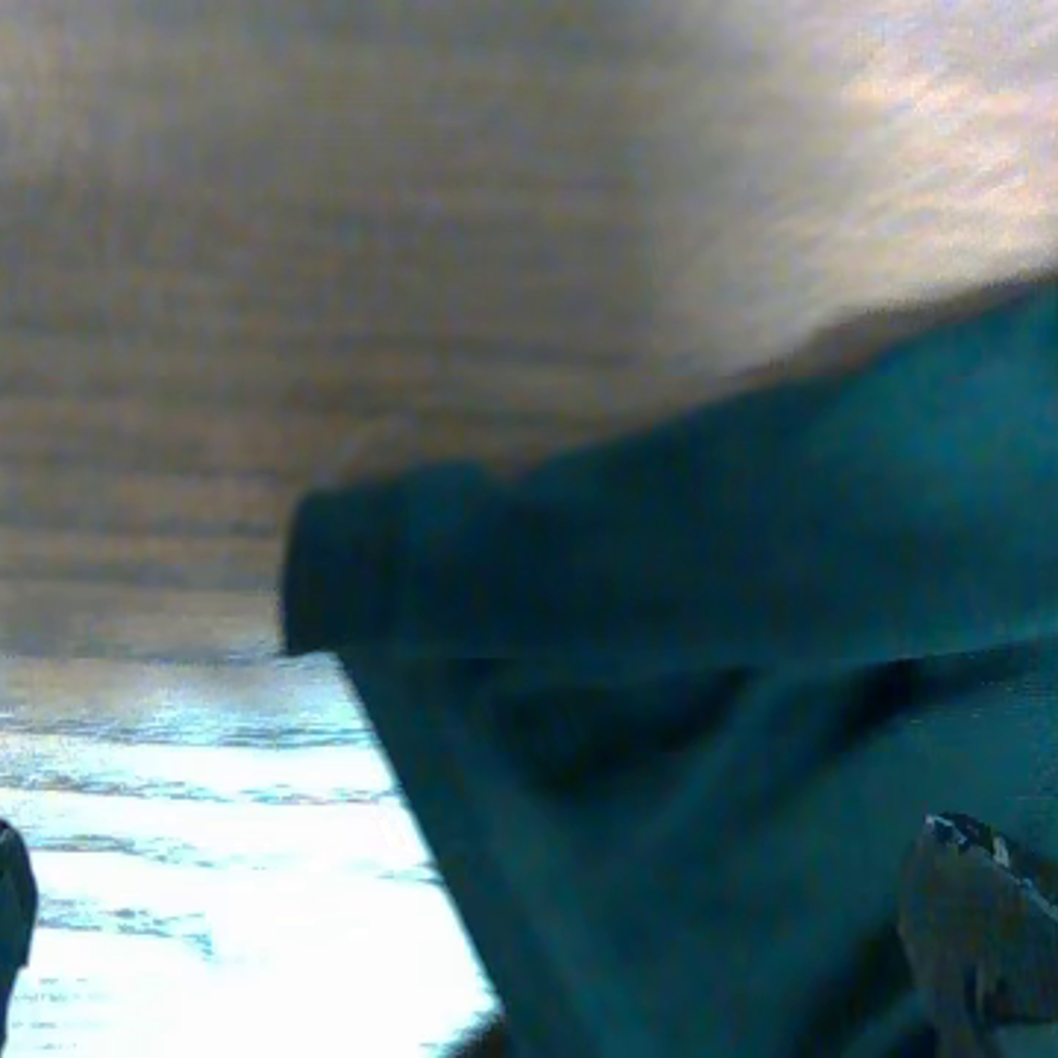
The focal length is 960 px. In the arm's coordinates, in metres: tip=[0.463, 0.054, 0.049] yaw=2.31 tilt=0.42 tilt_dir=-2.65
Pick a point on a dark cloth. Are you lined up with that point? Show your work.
Dark cloth: pixel (983, 583)
Where the gripper would land: (425, 721)
Offset right in the picture ~ 0.095 m
Offset up in the picture ~ 0.021 m
Picture right, in the arm's axes = (cos(yaw), sin(yaw)) = (cos(2.31), sin(2.31)) = (-0.674, 0.739)
Picture up, in the arm's axes = (-sin(yaw), cos(yaw)) = (-0.739, -0.674)
Move = offset right * picture right + offset up * picture up = 0.095 * (-0.674, 0.739) + 0.021 * (-0.739, -0.674) = (-0.080, 0.056) m
Goal = tip + move = (0.463, 0.054) + (-0.080, 0.056) = (0.383, 0.110) m
Length of the move = sqrt((-0.080)**2 + 0.056**2) = 0.098 m
Lined up (within 0.02 m)? 0.098 >= 0.02, so no
